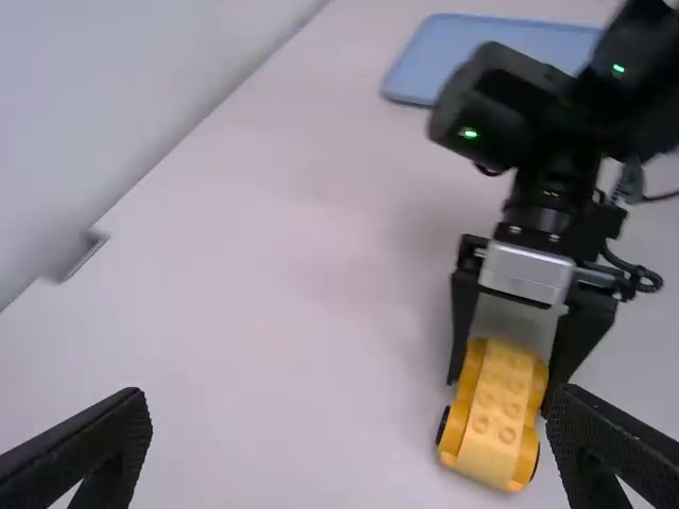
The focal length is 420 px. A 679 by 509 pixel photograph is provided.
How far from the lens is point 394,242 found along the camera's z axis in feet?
1.301

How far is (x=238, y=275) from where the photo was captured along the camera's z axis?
1.253 ft

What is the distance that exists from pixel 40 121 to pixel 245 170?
19.4cm

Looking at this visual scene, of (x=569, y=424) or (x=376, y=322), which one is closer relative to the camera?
(x=569, y=424)

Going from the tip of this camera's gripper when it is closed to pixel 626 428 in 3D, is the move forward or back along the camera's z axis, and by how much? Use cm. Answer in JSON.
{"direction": "back", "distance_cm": 2.4}

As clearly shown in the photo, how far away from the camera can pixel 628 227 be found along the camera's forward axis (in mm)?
393

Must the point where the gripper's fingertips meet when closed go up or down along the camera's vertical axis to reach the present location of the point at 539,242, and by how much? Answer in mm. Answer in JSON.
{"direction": "up", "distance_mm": 44}

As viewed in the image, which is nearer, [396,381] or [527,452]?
[527,452]

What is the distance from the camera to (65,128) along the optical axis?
40.0 centimetres

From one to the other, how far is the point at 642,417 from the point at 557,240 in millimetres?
157

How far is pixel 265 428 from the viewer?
0.295m

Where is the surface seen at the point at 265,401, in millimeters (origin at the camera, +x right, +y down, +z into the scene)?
(-62, 106, 307)

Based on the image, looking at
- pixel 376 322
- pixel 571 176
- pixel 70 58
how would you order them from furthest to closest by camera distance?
pixel 70 58 → pixel 376 322 → pixel 571 176

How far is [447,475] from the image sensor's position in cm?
27.0

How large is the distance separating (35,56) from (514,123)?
0.402 meters

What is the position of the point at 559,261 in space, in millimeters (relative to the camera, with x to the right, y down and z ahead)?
(108, 1, 210)

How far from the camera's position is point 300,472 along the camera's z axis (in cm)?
27.6

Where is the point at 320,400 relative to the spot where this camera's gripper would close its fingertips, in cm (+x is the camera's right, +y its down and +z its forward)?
(-2.1, 7.0, 21.1)

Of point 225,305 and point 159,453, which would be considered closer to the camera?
point 159,453

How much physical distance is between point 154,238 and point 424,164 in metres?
0.298

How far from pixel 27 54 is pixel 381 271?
0.360 meters

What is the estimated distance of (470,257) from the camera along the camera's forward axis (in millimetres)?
279

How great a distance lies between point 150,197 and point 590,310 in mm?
432

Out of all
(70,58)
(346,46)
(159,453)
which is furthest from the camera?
(346,46)

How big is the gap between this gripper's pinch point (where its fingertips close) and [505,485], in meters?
0.207

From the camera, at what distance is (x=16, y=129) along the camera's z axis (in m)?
0.362

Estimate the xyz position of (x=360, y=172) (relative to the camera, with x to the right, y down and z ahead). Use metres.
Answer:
(0.013, -0.096, 0.462)
